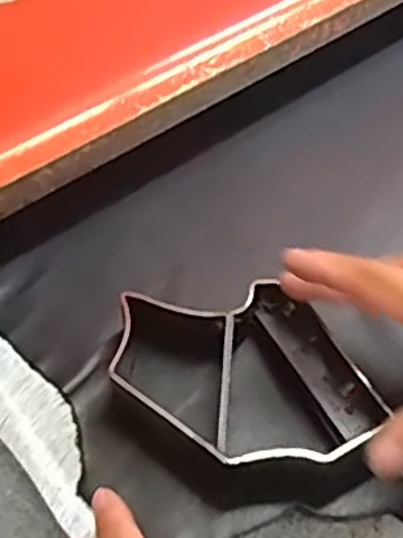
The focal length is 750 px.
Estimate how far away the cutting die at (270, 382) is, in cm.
38.9
